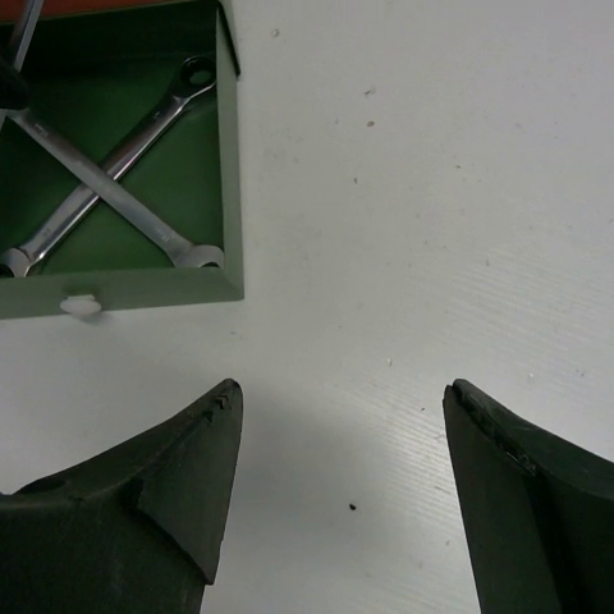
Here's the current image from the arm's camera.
measured fingertip distance to the green drawer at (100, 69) ... 348 millimeters
the silver wrench at (191, 83) along-axis offset from the gripper tips ... 278 millimeters
lateral correction for the silver wrench at (191, 83) ... Left
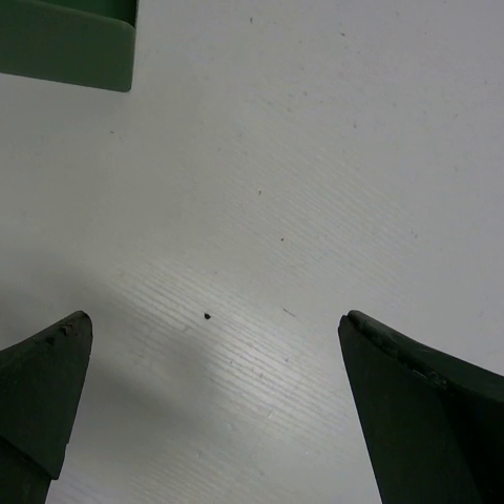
measured fingertip distance to the green drawer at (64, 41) ... 170 millimeters
